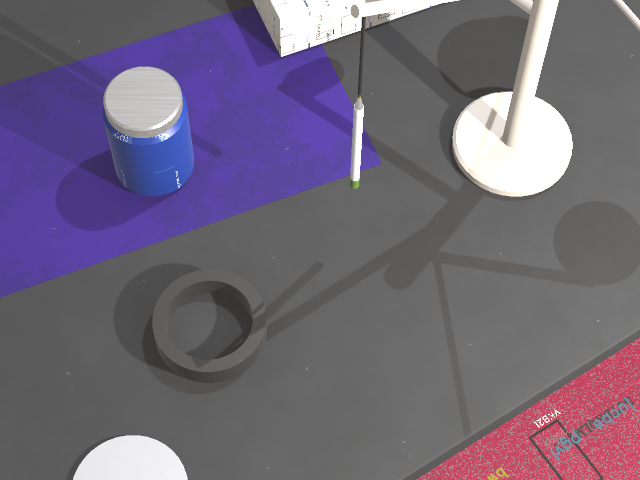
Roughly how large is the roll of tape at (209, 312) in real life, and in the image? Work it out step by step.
Actual size: about 10.2 cm
Edges: (209, 269), (209, 382)
Apparent size = 382 - 269 = 113 px
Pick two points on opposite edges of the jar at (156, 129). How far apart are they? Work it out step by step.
Actual size: about 7.1 cm
Edges: (108, 137), (188, 124)
Apparent size = sqrt((188 - 108)^2 + (137 - 124)^2) = 81 px
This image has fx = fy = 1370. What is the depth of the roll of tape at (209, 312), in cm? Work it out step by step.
Depth = focal length * actual size / apparent size = 1370 * 10.2 / 113 = 123.7 cm
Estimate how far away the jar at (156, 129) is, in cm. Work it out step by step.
Depth = focal length * actual size / apparent size = 1370 * 7.1 / 81 = 120.1 cm
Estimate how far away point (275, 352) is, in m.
1.209
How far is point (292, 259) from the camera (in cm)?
125.3
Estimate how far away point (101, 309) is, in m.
1.228
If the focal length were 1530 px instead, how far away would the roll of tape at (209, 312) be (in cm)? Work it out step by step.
Depth = focal length * actual size / apparent size = 1530 * 10.2 / 113 = 138.1 cm
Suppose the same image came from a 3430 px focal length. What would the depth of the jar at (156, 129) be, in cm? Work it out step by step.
Depth = focal length * actual size / apparent size = 3430 * 7.1 / 81 = 300.7 cm
